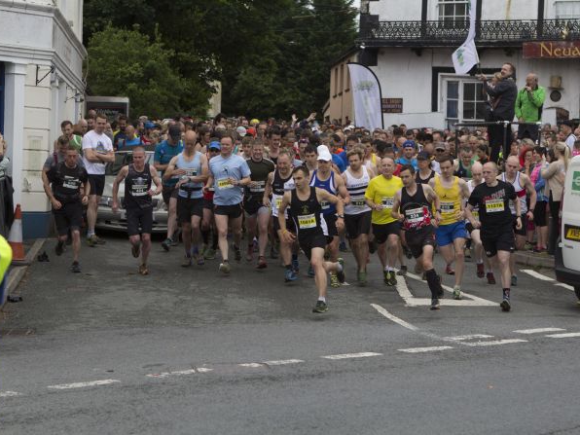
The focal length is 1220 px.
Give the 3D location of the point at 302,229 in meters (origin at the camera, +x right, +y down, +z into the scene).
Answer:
(0.16, 0.15, 15.80)

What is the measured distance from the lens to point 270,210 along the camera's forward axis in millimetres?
18627

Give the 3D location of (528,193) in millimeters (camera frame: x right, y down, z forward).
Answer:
(3730, -380, 19087)

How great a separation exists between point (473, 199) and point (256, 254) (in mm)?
5150

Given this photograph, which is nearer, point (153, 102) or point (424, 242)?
point (424, 242)

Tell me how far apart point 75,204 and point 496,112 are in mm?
8042

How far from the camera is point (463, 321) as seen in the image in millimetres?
14184

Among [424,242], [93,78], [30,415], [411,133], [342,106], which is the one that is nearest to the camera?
[30,415]

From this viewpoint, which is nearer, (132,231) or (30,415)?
(30,415)

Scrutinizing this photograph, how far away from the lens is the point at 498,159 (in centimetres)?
2223

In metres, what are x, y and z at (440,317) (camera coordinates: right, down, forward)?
(1.79, 1.19, 14.54)

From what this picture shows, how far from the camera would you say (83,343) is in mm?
12341

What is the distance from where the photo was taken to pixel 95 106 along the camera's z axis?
3309 cm

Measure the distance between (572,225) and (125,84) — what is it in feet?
73.5

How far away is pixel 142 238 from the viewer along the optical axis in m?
17.5

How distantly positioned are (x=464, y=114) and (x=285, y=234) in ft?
84.1

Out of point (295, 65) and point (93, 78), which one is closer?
point (93, 78)

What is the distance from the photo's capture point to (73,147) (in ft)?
60.2

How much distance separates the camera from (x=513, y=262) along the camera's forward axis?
54.7 feet

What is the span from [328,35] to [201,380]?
70100 millimetres

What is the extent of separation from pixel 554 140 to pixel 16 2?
31.4ft

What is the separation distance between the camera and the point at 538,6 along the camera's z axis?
40.2 m

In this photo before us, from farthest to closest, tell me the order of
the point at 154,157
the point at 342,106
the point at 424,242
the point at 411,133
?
the point at 342,106
the point at 411,133
the point at 154,157
the point at 424,242
